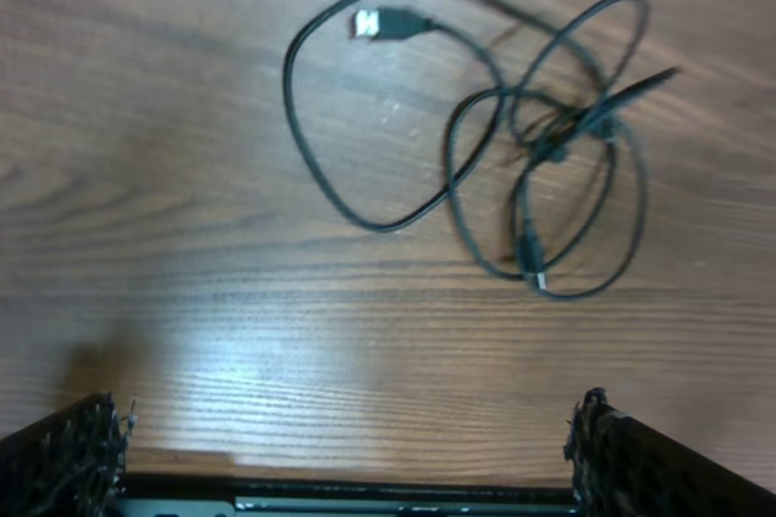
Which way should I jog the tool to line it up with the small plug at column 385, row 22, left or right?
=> right
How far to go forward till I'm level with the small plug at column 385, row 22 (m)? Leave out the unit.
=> 0.222
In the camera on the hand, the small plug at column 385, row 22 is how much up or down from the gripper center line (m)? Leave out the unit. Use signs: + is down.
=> -0.073
